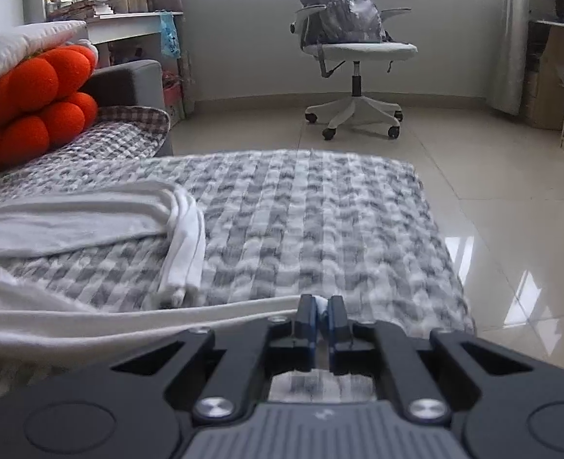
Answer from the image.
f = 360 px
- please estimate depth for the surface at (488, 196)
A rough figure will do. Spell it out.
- One thousand one hundred ninety-six millimetres
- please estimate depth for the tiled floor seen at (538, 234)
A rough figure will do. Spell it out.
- Nine hundred fifty-eight millimetres
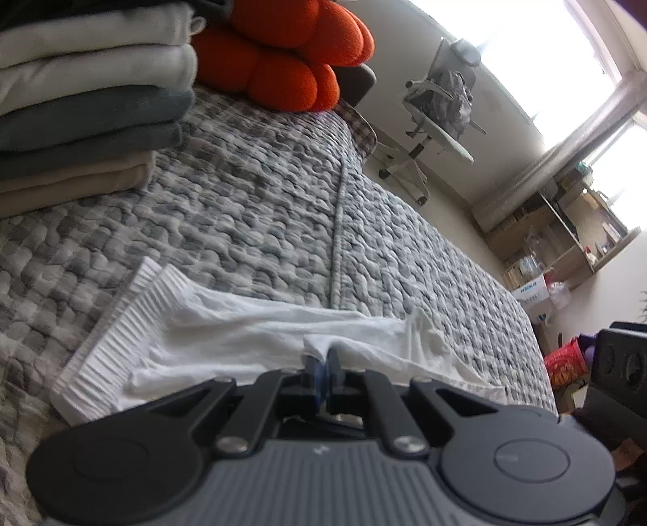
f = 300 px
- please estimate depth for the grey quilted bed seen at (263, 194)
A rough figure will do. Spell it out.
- Three hundred eighteen millimetres
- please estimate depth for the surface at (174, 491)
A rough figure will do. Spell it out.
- Forty-three millimetres
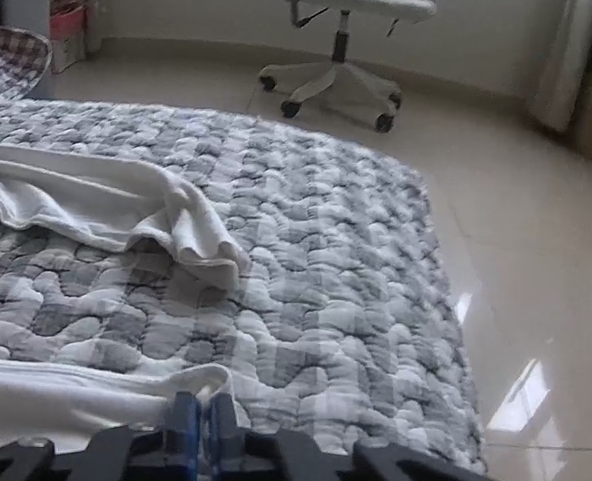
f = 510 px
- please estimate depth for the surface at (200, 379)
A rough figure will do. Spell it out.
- One hundred seventy-nine millimetres
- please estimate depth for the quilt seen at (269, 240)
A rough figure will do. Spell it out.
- Two hundred seventy-three millimetres
